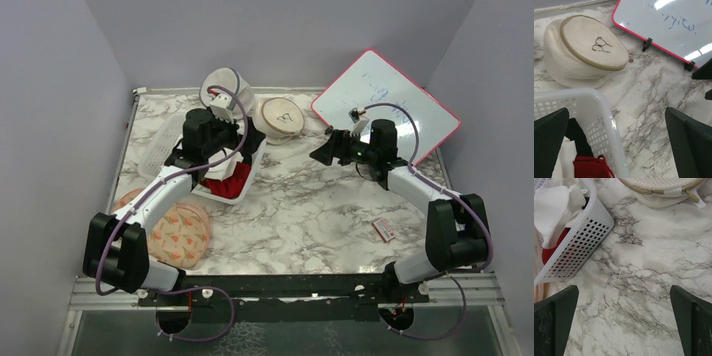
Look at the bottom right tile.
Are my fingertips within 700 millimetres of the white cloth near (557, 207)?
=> Yes.
